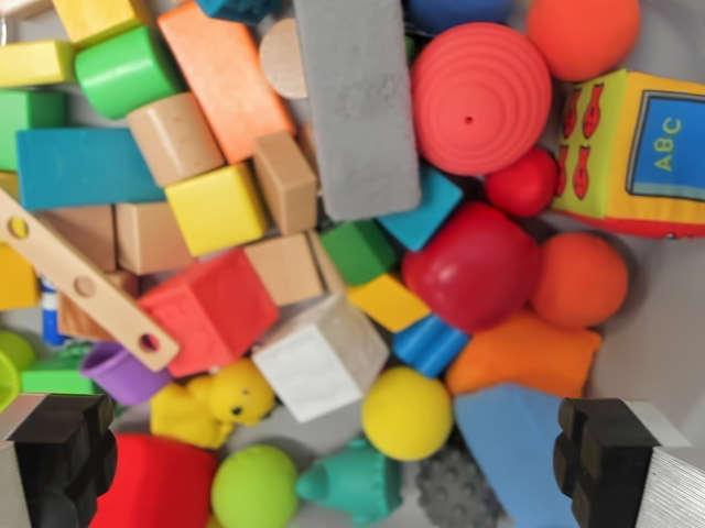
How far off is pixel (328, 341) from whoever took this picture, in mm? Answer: The camera is 336 mm from pixel (328, 341).
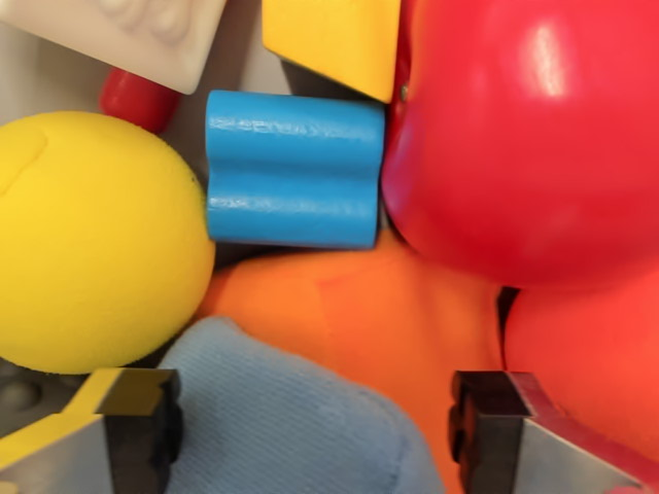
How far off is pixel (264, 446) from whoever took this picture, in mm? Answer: The camera is 91 mm from pixel (264, 446).
